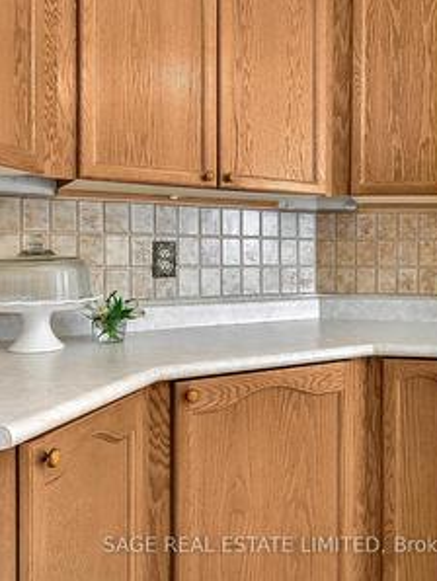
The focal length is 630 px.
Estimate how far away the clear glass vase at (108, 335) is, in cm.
184.4
